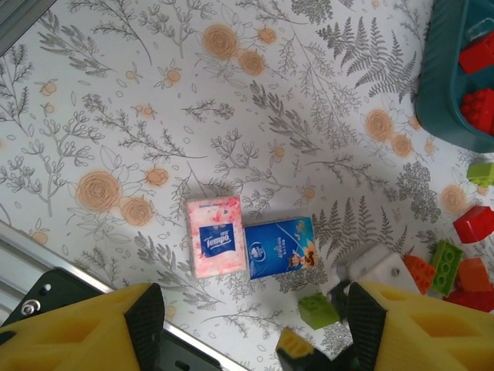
How should I move, left or right, to get my gripper in line with the orange brick at 472,272?
right

Straight-line distance, gripper fingertips to the green brick at 318,312 (millimetres)? Digits only.
243

By how much, and which way, is the small red plastic lego brick at 474,226 off to the side of the gripper (millimetres)?
286 right

Say the move that gets the fingers lined up with the teal bin at 458,21. (Unit: millimetres)
233 right, 92 up

How far away along the pointing direction is the small red plastic lego brick at 474,226 from the gripper fingertips (millimetres)? Digits only.
253

